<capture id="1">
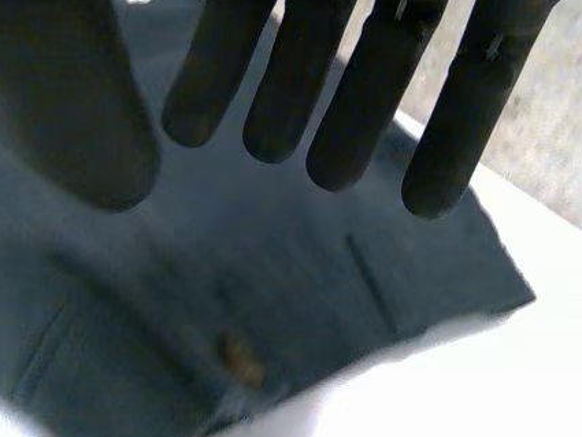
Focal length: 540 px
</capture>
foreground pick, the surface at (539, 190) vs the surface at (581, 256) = surface at (581, 256)
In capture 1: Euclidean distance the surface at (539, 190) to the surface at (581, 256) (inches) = 4.1
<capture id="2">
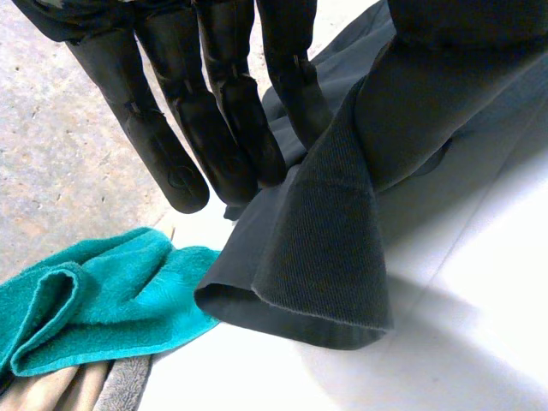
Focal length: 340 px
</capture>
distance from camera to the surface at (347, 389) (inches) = 6.6
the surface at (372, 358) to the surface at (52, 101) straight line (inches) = 23.2
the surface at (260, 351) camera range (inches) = 8.7
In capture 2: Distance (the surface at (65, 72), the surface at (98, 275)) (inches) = 14.9
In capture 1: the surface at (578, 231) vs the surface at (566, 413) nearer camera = surface at (566, 413)
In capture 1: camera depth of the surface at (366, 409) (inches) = 9.3
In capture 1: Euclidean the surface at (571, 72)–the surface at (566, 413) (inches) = 15.1
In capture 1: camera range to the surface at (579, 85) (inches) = 21.6
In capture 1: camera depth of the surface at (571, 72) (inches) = 21.6
